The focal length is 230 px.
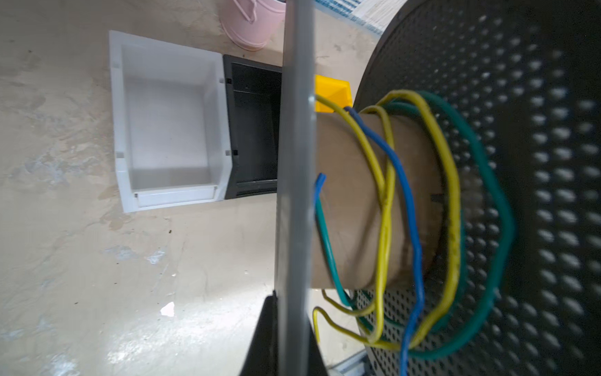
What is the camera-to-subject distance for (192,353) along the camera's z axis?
12.86 inches

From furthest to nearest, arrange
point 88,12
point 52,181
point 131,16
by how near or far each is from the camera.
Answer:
point 131,16 > point 88,12 > point 52,181

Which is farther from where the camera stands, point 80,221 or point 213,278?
point 213,278

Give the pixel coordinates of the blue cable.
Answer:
(407, 199)

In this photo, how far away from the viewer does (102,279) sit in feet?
0.892

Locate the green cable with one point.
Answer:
[509, 227]

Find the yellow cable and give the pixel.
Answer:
(384, 228)

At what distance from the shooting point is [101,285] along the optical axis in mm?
271

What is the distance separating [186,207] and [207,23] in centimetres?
28.3

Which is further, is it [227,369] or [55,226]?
[227,369]

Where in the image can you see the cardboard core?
(355,199)

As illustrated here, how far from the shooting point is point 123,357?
0.281 metres

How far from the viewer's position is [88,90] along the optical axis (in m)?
0.269

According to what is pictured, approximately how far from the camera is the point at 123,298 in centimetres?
28.3

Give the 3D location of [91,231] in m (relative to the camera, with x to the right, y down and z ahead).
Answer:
(-0.255, 0.049, 0.267)

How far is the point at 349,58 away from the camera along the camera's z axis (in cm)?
56.1

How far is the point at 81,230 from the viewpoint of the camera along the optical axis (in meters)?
0.262

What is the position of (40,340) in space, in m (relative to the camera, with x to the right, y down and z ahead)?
(-0.284, 0.156, 0.240)

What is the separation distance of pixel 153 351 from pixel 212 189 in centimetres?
21.2

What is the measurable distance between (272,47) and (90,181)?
357 millimetres
